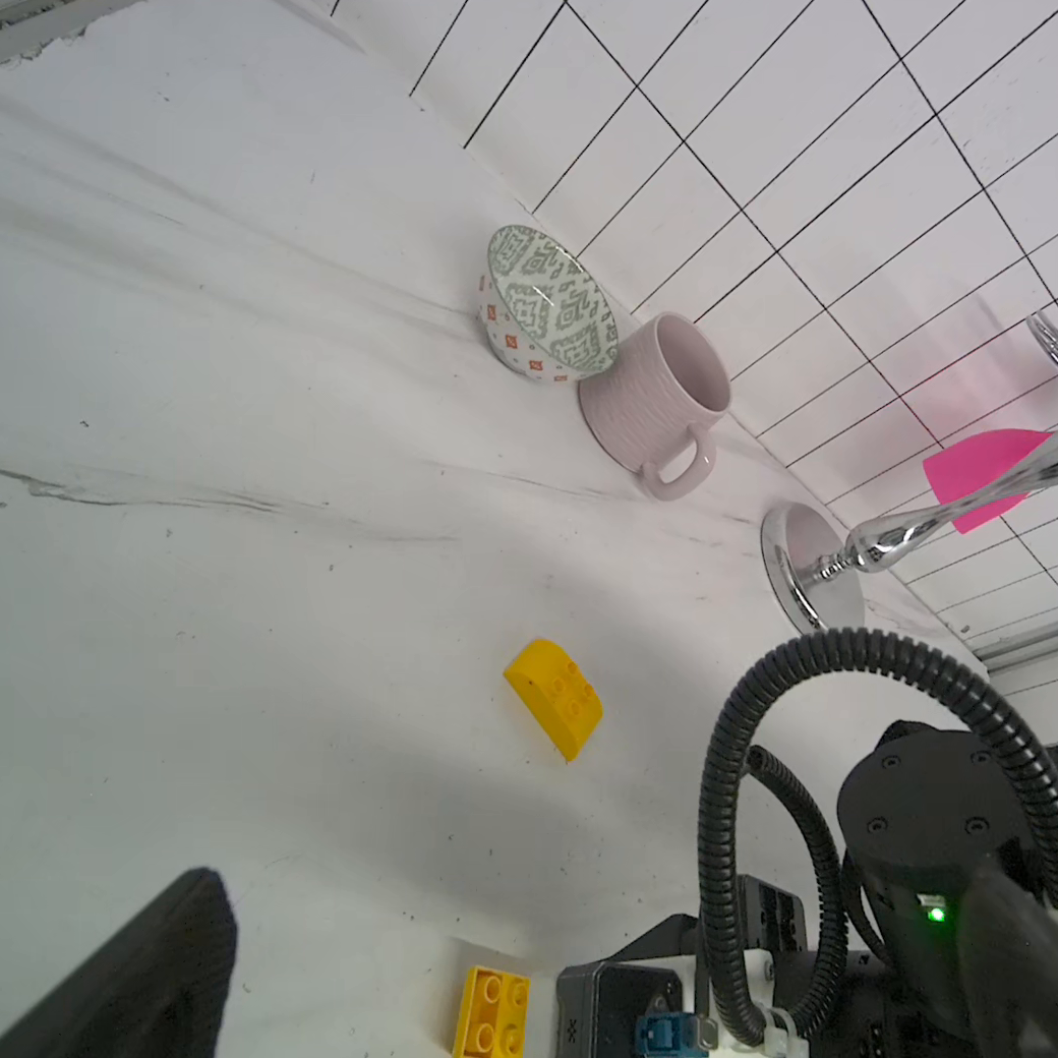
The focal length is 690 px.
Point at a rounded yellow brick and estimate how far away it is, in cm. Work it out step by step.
Position in the image: (553, 698)
Edge pixels: (524, 649), (589, 737)
Size in the image = sqrt((589 - 524)^2 + (737 - 649)^2) = 109 px
Physical size: about 6.2 cm
Depth = focal length * physical size / size in the image = 690 * 6.2 / 109 = 39.2 cm
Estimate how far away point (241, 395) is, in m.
0.354
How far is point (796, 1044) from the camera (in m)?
0.231
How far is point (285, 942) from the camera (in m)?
0.273
